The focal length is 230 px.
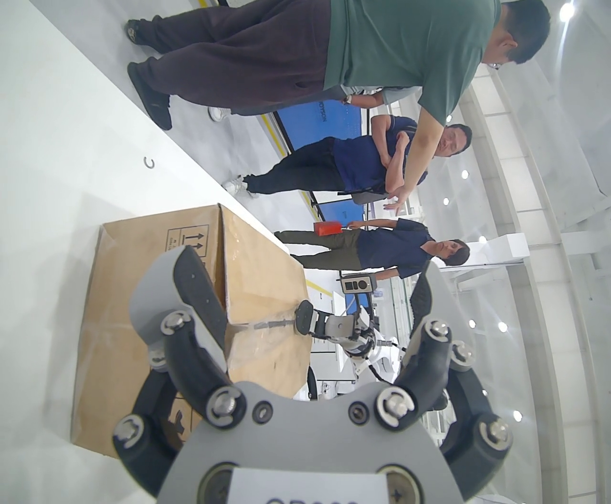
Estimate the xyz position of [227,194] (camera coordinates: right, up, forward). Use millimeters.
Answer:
(-194, 135, 529)

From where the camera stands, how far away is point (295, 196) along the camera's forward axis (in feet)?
11.369

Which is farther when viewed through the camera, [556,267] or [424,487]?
[556,267]

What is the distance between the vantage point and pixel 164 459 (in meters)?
0.059

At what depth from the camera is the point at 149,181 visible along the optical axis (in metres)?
0.330

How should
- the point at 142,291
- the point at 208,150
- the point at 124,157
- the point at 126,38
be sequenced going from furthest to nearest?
the point at 208,150
the point at 126,38
the point at 124,157
the point at 142,291

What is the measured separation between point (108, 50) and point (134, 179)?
1.042 m

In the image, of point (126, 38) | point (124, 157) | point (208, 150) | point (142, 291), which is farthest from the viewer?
point (208, 150)

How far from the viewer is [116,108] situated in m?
0.283

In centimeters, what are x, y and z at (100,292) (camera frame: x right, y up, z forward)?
(-22.4, -4.3, 23.2)

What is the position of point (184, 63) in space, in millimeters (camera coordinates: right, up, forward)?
(-494, 740, 845)

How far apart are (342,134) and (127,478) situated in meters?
3.203

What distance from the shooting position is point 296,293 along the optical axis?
417 millimetres

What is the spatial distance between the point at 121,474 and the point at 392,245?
177.8 centimetres

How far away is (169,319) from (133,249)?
0.706 feet

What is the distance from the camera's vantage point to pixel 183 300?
0.080m

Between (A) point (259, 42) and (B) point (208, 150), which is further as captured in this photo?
(B) point (208, 150)

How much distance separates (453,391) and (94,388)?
302 mm

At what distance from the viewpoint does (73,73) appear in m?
0.230

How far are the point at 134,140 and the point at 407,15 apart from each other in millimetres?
941

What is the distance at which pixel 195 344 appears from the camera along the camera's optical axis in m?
0.073

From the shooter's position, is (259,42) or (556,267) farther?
(556,267)

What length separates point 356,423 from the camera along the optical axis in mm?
56
